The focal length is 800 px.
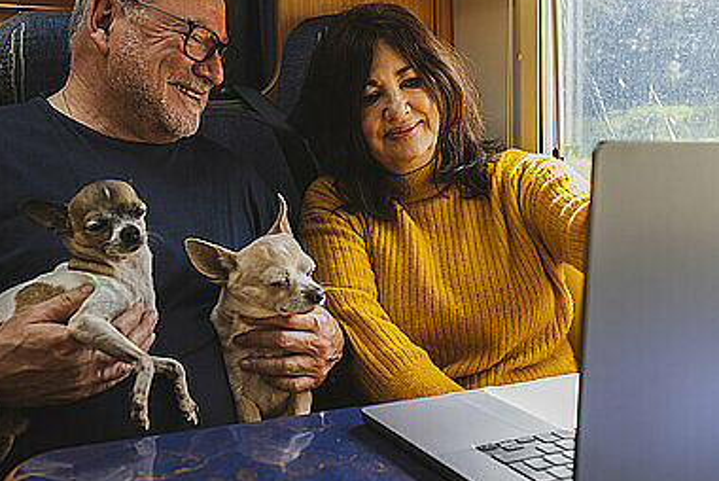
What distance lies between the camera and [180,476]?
0.67 metres

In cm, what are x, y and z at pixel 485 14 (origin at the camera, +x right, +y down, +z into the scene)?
(30, -54, 192)

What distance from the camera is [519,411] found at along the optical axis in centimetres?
84

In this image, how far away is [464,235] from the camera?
1.40 meters

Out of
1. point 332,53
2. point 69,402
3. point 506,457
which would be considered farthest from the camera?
point 332,53

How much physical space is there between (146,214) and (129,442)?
1.39 ft

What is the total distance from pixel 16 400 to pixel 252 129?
2.33 feet

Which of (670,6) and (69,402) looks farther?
(670,6)

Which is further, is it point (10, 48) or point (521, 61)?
point (521, 61)

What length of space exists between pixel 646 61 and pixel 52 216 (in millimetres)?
1161

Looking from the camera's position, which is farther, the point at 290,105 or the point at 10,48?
the point at 290,105

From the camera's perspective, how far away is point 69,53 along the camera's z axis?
133cm

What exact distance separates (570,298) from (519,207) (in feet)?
0.60

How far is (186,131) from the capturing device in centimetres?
121

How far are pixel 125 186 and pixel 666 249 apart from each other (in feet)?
2.54

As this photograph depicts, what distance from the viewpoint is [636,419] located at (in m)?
0.54

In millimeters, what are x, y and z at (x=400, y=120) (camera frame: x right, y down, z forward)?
(70, -210, 1402)

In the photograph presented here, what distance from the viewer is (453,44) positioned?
2015 mm

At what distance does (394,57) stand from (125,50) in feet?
1.58

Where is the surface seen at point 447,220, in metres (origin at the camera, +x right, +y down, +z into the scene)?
(0.15, -0.04, 1.42)

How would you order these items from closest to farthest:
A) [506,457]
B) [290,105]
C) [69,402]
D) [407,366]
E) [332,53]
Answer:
[506,457] < [69,402] < [407,366] < [332,53] < [290,105]

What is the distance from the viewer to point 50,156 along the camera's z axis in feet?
3.55

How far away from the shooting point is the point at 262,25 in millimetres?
1871
